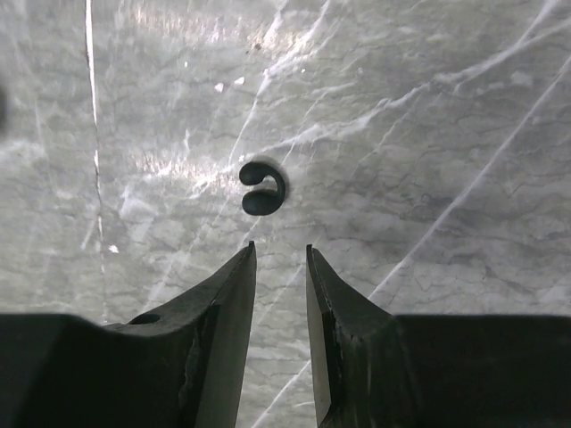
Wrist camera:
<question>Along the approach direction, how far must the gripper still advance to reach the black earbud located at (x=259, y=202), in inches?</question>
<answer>1.4</answer>
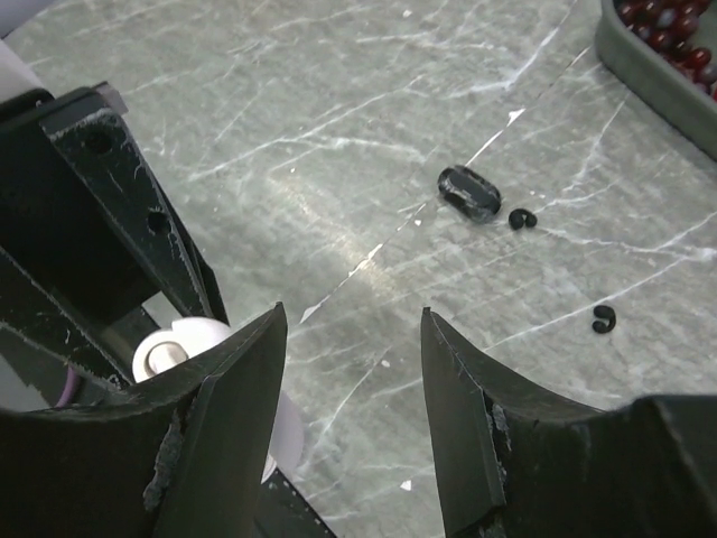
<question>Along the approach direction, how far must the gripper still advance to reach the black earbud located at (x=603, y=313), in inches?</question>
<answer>5.8</answer>
